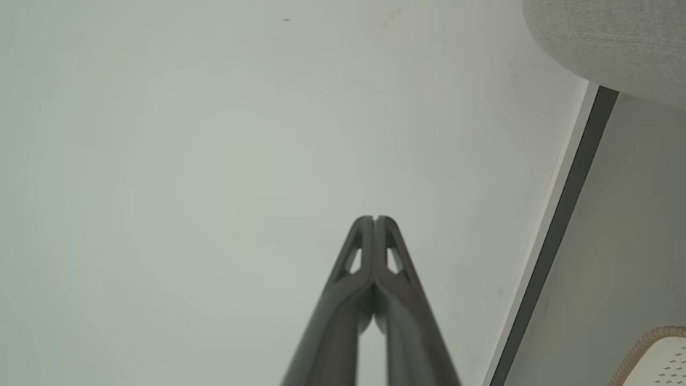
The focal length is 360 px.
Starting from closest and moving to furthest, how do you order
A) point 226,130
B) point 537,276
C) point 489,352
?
point 226,130 → point 537,276 → point 489,352

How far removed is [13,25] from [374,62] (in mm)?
580

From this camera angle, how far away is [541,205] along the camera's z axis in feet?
2.24

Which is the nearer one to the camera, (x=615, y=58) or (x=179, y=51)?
(x=615, y=58)

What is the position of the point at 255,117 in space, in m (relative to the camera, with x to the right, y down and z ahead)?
(-0.152, -0.131, 0.638)

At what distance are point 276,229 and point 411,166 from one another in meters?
0.30

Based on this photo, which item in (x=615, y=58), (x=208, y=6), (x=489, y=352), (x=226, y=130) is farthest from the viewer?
(x=489, y=352)

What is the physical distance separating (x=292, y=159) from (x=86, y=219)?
434 mm

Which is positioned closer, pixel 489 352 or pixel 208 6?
pixel 208 6

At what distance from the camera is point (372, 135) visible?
640 mm

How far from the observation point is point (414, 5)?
21.76 inches

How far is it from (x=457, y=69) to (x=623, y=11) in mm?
400

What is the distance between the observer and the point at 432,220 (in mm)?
705

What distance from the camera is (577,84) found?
585 mm

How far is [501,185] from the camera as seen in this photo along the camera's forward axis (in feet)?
2.19

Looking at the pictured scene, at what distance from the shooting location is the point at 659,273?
49.1 centimetres

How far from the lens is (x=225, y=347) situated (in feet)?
2.84

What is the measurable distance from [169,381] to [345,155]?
757mm

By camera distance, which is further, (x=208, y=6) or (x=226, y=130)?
(x=226, y=130)

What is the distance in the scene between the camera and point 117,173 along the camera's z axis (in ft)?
2.27

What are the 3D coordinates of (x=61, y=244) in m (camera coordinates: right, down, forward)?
(-0.577, 0.107, 0.758)

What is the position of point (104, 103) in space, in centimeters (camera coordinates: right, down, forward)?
(-40.8, -15.3, 63.9)

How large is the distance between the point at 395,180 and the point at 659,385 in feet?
1.59
